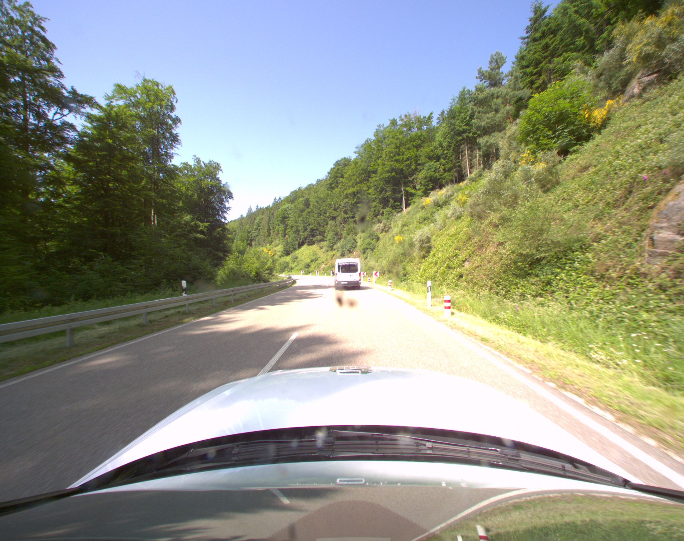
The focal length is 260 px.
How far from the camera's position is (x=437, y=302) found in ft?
39.7

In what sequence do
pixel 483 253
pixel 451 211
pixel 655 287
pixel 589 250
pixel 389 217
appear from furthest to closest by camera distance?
pixel 389 217 → pixel 451 211 → pixel 483 253 → pixel 589 250 → pixel 655 287

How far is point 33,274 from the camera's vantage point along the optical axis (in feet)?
28.1

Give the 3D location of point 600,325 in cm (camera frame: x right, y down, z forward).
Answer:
(548, 119, 553)

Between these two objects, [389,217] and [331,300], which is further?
[389,217]

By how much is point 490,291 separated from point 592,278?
3.97 metres

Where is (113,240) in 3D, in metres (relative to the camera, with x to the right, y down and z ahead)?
(-22.96, -2.73, 25.16)

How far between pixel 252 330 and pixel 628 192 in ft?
37.5

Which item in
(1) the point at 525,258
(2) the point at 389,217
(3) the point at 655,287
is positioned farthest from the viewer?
(2) the point at 389,217

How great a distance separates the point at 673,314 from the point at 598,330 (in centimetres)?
111

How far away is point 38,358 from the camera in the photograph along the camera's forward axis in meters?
4.75

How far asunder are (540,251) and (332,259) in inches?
2810

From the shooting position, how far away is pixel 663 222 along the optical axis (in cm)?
554

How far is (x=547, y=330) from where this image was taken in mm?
6141

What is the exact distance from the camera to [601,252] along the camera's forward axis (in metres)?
6.72

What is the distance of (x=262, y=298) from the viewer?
15430 millimetres

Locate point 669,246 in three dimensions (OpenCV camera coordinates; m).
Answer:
(6.78, -0.48, 5.37)

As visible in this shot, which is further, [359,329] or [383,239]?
[383,239]

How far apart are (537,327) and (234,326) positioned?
8.07 metres

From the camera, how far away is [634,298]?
5496mm

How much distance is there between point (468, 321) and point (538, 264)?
142 inches

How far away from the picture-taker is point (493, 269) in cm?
1086

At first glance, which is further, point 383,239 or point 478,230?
point 383,239
